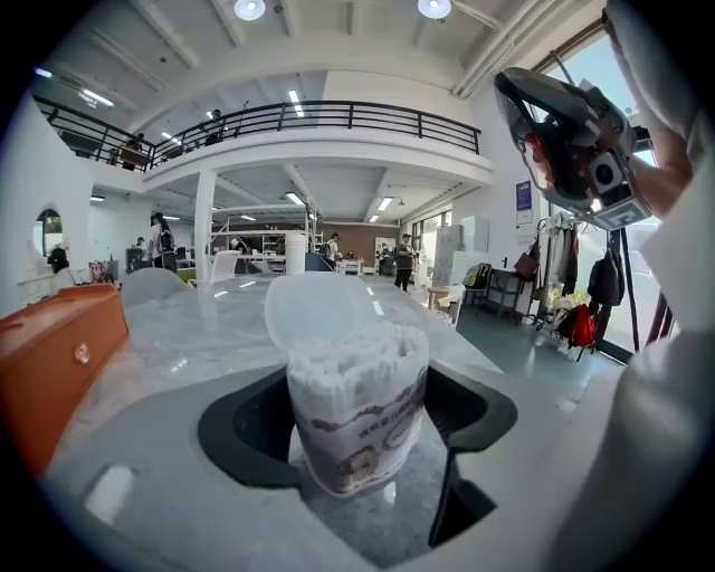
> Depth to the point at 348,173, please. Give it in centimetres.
333 centimeters
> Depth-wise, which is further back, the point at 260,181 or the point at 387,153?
The point at 260,181
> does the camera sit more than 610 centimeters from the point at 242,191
No
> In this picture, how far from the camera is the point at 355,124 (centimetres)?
230 centimeters
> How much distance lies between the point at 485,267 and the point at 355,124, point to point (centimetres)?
320 centimeters
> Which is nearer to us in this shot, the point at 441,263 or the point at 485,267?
The point at 485,267
